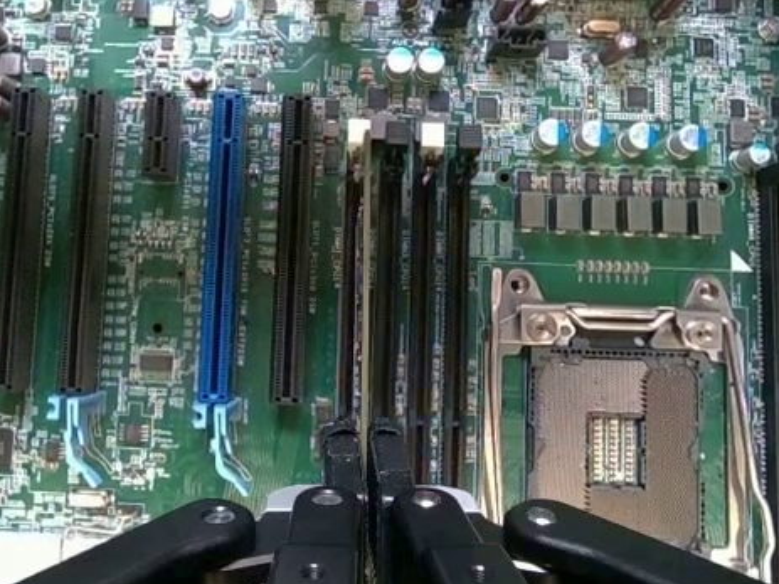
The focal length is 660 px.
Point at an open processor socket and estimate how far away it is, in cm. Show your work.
Pixel: (613, 440)
Opposite edges: (483, 416), (748, 427)
Size in pixels = sqrt((748 - 483)**2 + (427 - 416)**2) = 265 px
True size ~ 7.5 cm
Depth = focal length * true size / size in pixels = 660 * 7.5 / 265 = 18.7 cm
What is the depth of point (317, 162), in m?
0.201
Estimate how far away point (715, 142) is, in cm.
20.0
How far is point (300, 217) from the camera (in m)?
0.193
